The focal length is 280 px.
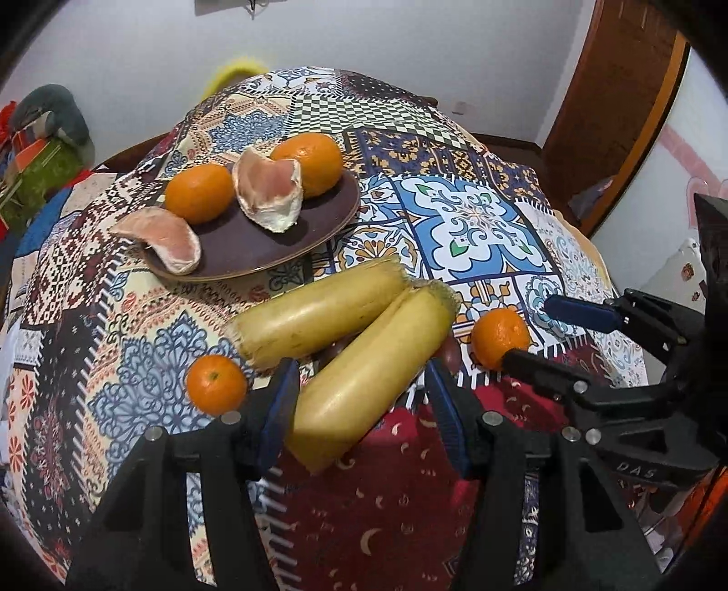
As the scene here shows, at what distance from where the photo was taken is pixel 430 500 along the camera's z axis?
0.350 feet

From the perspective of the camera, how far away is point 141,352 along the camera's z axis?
0.448 feet

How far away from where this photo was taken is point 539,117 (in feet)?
4.987

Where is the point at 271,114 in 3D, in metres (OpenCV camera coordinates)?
(-0.154, -0.295, 0.375)

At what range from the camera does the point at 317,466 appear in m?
0.103

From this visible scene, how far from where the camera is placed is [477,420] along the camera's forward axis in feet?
0.251

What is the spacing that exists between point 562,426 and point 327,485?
0.141 m

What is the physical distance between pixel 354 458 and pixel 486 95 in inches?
77.71

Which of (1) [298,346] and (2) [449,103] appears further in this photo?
(2) [449,103]

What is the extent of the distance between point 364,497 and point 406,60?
5.410ft

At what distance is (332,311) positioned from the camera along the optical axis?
145 millimetres

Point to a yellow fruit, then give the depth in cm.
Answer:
[369, 378], 11.5 cm

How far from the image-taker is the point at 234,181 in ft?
0.719

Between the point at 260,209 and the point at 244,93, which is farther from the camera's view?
the point at 244,93

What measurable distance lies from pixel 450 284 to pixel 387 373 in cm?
9.3

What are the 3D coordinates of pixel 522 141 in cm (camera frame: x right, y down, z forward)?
(123.4, -119.5, 170.8)

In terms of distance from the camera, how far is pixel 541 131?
162.0 centimetres

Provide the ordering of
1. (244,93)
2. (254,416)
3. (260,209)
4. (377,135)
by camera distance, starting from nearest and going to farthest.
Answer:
(254,416), (260,209), (377,135), (244,93)
